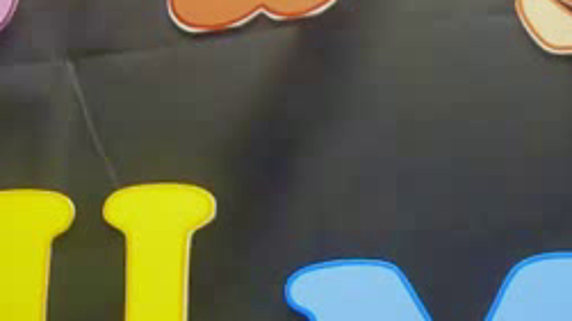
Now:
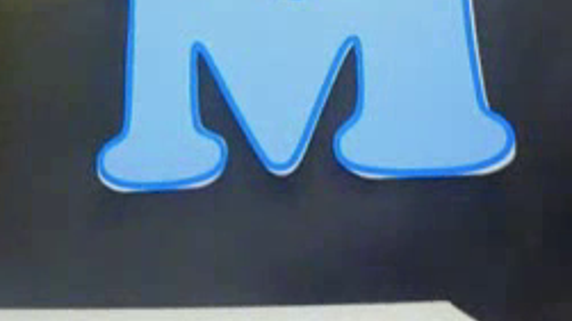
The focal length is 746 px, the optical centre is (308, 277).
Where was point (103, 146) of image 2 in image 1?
out of view
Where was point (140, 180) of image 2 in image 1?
out of view
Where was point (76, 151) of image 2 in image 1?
out of view
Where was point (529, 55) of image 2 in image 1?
out of view
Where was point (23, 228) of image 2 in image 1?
out of view
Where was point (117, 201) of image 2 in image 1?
out of view
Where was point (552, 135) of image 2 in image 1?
out of view
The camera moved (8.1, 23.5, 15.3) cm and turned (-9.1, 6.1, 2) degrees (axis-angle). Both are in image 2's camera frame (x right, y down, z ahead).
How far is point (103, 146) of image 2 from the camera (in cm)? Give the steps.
Same point in image 1: out of view, so can't triangulate
Estimated depth ≈ 58.6 cm
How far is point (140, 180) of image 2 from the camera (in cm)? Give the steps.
Same point in image 1: out of view, so can't triangulate
Estimated depth ≈ 58.5 cm
